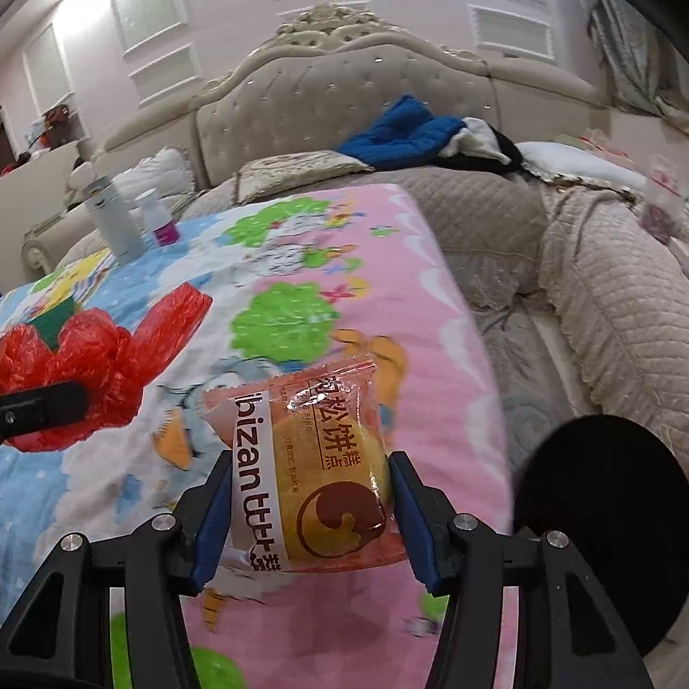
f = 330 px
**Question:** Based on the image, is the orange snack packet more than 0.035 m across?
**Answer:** Yes.

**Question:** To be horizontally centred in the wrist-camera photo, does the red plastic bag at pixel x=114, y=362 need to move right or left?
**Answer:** Right.

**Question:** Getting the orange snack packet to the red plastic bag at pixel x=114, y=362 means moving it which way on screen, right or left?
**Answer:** Left.

